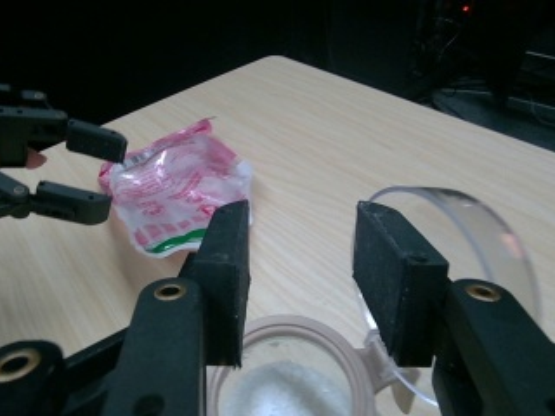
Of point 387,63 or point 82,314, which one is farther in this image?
point 387,63

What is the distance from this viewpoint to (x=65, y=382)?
2.34 inches

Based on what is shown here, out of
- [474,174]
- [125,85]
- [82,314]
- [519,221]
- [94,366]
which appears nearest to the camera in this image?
[94,366]

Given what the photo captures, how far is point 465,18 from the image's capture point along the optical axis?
5.742 ft

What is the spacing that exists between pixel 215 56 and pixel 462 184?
100.1 cm

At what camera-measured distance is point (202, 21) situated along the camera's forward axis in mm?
1110

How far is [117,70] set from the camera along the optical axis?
93.9 cm

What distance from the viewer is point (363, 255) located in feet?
0.325

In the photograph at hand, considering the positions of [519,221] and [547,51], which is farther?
[547,51]

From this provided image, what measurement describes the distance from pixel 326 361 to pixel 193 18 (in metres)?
1.121

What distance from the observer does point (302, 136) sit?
0.487 metres

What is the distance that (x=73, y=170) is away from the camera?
18.38 inches

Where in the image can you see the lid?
(467, 234)

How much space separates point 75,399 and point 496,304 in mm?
72

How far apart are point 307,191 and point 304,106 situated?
0.611ft

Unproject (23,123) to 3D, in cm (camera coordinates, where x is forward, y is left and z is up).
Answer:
(24.2, 16.6, 5.5)

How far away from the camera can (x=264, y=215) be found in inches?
15.07

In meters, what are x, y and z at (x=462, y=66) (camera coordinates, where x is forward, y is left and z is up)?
(1.822, -0.889, 0.681)
